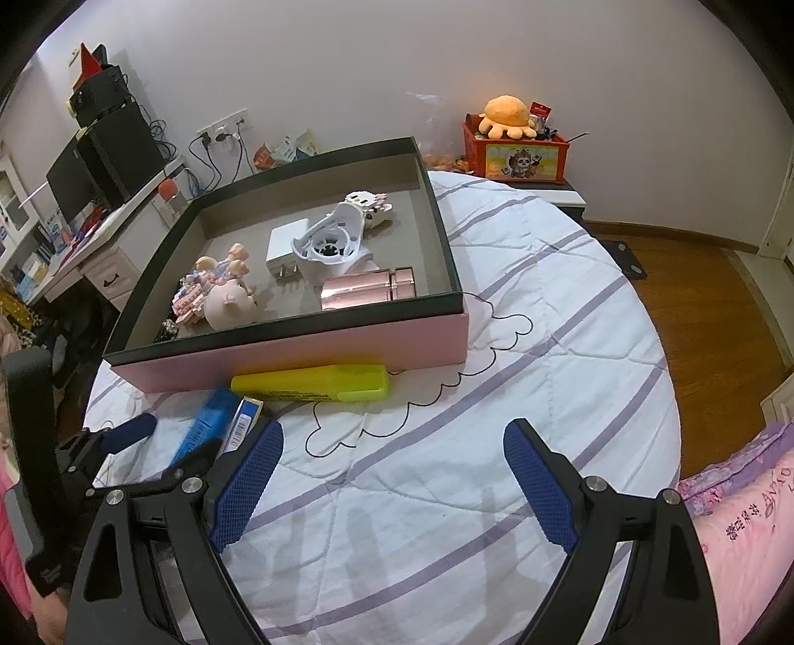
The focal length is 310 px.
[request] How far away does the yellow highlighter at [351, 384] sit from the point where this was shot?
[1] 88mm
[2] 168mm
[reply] 2
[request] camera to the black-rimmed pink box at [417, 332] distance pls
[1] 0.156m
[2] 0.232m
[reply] 1
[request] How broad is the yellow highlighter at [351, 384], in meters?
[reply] 0.019m
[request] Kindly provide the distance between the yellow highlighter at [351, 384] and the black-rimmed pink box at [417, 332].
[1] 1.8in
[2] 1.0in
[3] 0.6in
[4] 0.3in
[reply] 1
